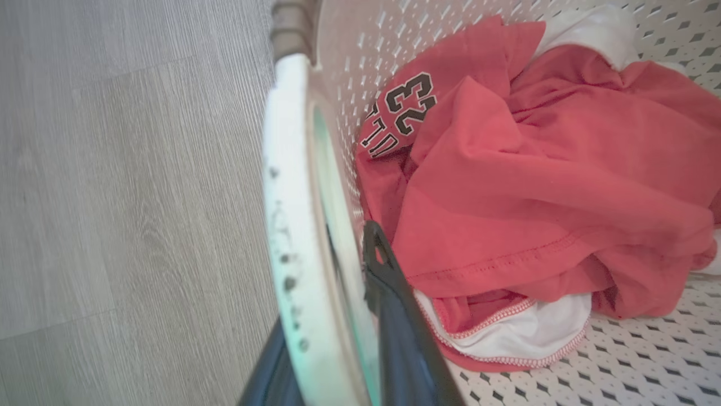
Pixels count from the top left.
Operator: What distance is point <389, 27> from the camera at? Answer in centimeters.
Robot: Point <389, 27> has a depth from the camera of 14.2 centimeters.
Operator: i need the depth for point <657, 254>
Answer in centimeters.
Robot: From the viewpoint of this photo, point <657, 254> is 14.7 centimeters away.
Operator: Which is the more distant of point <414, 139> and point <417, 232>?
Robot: Between point <417, 232> and point <414, 139>, the one that lies farther from the camera is point <414, 139>.
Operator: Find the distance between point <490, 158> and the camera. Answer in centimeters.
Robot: The distance between the lens and point <490, 158> is 12.6 centimeters.
